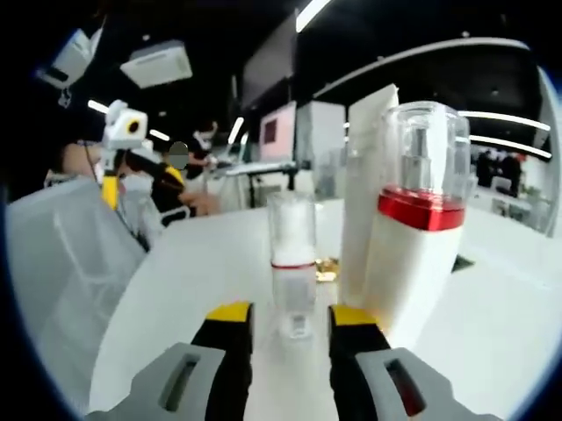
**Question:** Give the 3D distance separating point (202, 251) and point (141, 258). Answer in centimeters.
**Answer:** around 13.7 centimeters

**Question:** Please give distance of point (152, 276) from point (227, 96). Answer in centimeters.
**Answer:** around 382.6 centimeters

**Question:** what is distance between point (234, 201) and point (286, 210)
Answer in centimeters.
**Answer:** around 173.3 centimeters

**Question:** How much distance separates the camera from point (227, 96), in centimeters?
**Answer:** around 292.0 centimeters

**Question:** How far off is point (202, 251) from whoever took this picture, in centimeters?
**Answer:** around 30.2 centimeters

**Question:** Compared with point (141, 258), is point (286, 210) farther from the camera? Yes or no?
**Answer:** no

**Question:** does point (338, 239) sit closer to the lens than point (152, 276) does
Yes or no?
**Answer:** no

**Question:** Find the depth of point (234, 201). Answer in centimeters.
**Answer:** around 173.5 centimeters

